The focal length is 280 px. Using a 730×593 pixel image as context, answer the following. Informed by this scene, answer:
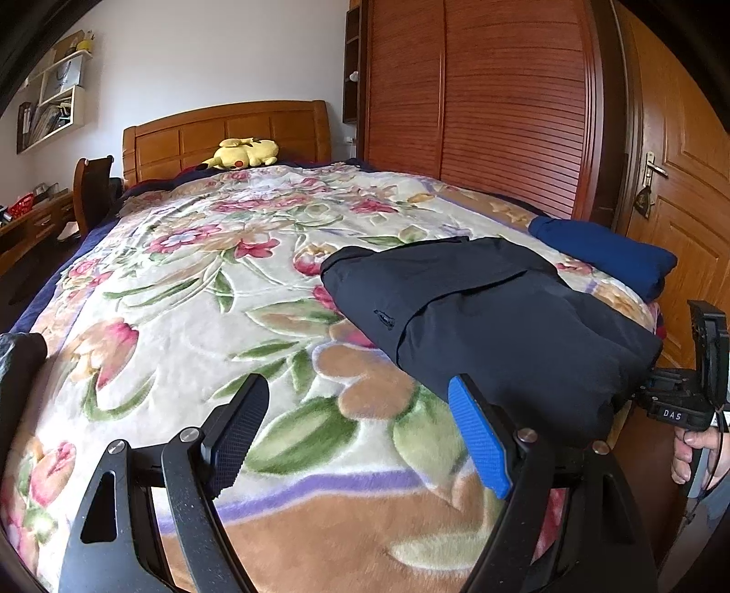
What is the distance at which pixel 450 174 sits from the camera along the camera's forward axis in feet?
3.416

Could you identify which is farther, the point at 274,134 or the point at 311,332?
the point at 274,134

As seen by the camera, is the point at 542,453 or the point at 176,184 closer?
the point at 542,453

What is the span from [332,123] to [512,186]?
1.467m

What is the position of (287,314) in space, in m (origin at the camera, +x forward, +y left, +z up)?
(0.322, 0.083, -0.010)

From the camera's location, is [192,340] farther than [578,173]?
No

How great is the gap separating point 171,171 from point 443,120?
151.2 cm

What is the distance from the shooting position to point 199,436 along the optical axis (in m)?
0.069

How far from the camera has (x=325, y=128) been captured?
5.396 ft

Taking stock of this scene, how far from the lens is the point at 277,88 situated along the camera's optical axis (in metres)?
1.402

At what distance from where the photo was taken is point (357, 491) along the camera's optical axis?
14.5cm

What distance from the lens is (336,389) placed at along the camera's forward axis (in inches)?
8.93

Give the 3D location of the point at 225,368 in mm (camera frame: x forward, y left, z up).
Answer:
(245, 127, -60)

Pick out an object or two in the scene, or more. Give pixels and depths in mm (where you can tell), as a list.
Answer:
- blue garment (607,251)
- dark trousers (484,315)
- bed (192,292): 363 mm

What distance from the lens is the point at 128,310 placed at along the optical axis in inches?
12.37

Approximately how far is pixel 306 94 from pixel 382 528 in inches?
84.29

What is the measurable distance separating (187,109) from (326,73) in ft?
3.229

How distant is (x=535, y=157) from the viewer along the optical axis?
2.248 ft
